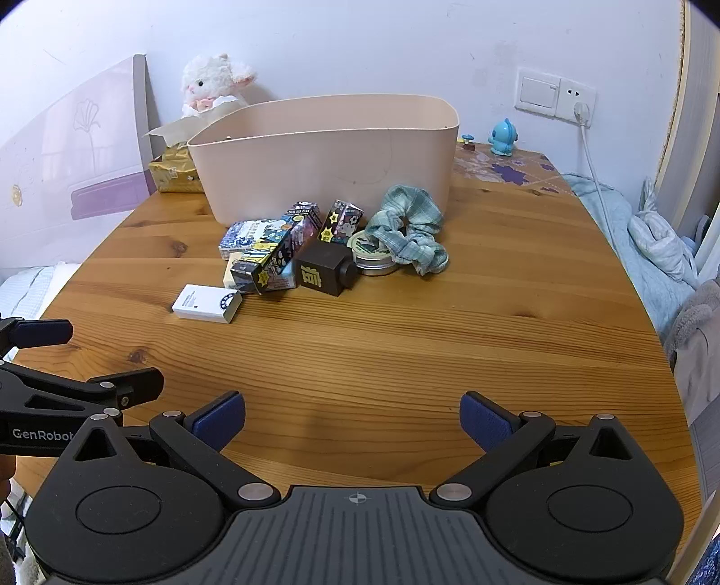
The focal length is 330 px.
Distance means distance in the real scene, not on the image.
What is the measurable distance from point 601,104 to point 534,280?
1.698 feet

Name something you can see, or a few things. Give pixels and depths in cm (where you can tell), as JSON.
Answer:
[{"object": "cable", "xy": [581, 113]}, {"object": "round tin", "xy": [376, 257], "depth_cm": 29.0}, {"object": "beige plastic bin", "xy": [324, 153], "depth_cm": 28.4}, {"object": "black cube", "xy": [324, 270], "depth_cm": 27.4}, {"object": "white box", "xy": [207, 304], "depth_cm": 27.2}, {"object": "blue figurine", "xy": [503, 137], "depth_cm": 49.7}]

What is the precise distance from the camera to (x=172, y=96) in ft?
1.81

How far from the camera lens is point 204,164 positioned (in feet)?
0.98

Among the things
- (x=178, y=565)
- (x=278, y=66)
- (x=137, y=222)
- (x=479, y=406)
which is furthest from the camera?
(x=278, y=66)

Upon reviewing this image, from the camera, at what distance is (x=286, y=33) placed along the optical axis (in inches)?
17.87

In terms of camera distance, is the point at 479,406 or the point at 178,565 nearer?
the point at 178,565

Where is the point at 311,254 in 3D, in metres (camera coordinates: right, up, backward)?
(-0.042, 0.053, -0.283)

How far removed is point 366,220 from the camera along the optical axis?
343 millimetres

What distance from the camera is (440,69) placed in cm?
48.1

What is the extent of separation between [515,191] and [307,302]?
34.5 centimetres

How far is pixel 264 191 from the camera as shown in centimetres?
32.0

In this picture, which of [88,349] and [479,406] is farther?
[88,349]

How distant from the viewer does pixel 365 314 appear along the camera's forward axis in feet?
0.90

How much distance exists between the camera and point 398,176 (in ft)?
0.99

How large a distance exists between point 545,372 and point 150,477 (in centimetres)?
25.2

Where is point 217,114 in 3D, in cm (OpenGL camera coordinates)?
(-25.0, 35.5, -47.2)

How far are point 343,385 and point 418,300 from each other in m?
0.10
